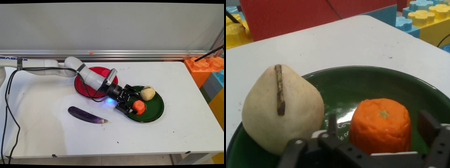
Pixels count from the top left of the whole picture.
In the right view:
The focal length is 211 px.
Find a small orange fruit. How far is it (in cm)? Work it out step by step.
Position in the image: (379, 127)
Edge pixels: (349, 128), (410, 123)
Size in the image = √((410 − 349)² + (128 − 123)²) = 61 px
Real size ≈ 5.3 cm
Distance = focal length × real size ÷ size in the image = 211 × 5.3 ÷ 61 = 18.3 cm
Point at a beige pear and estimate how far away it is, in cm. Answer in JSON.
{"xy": [282, 108], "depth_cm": 16.9}
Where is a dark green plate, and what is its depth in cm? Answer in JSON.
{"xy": [365, 82], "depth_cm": 28.3}
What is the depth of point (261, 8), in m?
0.680
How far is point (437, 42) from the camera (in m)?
1.158
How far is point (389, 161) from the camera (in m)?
0.111
